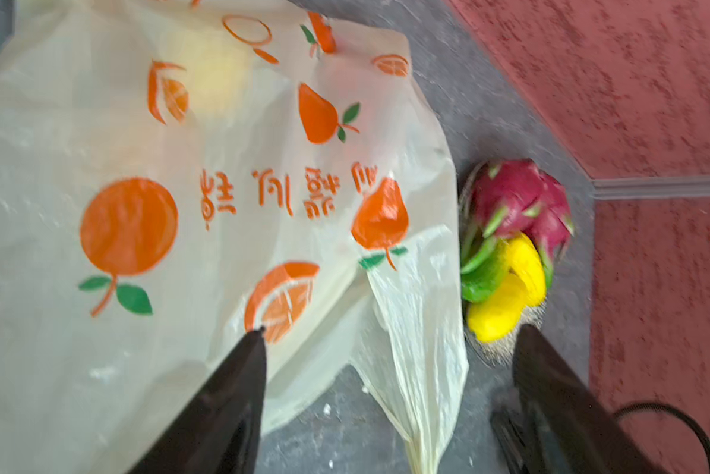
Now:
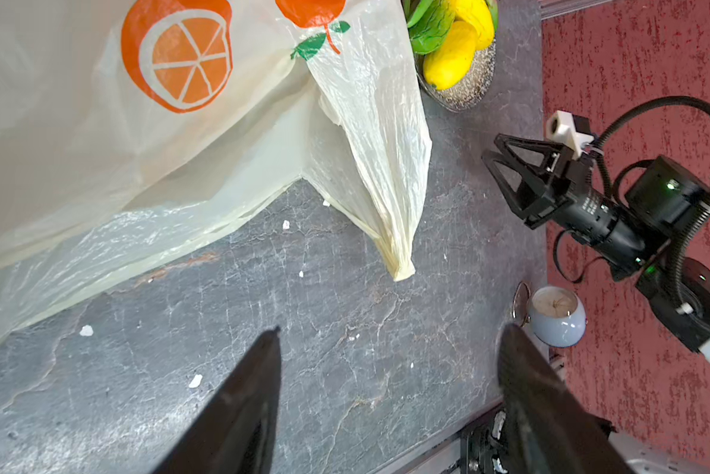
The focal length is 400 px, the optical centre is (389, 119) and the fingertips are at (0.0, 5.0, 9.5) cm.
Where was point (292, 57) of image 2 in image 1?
[356, 267]
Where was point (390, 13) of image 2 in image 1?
[445, 243]
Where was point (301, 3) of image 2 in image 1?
[370, 229]
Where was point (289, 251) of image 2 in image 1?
[324, 438]
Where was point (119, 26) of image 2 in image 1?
[248, 294]
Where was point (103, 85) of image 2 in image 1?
[229, 337]
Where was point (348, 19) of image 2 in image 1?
[407, 245]
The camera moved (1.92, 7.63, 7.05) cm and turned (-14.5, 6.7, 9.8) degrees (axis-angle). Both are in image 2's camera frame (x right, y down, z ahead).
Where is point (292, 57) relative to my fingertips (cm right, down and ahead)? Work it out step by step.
Same point in image 1: (356, 267)
Lens distortion: small, but non-square pixels can throw off triangulation
Depth ~ 23.3 cm
Right of the camera ~ -5.7 cm
Down from the camera ~ -3.4 cm
Offset = (right, down, depth) - fingertips = (-5.7, -3.4, 23.3) - (0.0, 5.0, 9.5) = (-5.7, -8.4, 13.8) cm
Between the fingers? no
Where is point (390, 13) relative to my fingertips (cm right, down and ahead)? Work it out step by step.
Same point in image 1: (445, 243)
Lens distortion: small, but non-square pixels can throw off triangulation
Depth ~ 29.3 cm
Right of the camera ~ 0.0 cm
Down from the camera ~ -7.2 cm
Offset = (right, down, depth) - fingertips = (0.0, -7.2, 29.3) - (0.0, 5.0, 9.5) = (0.0, -12.2, 19.8) cm
Between the fingers? no
